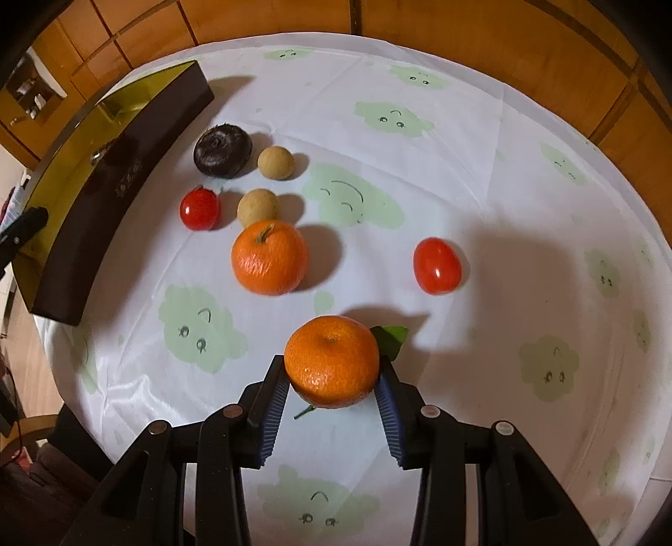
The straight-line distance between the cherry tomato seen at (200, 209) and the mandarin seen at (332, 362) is 12.0 cm.
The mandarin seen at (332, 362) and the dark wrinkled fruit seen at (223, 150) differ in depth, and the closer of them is the mandarin.
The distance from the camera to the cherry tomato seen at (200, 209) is 13.9 cm.
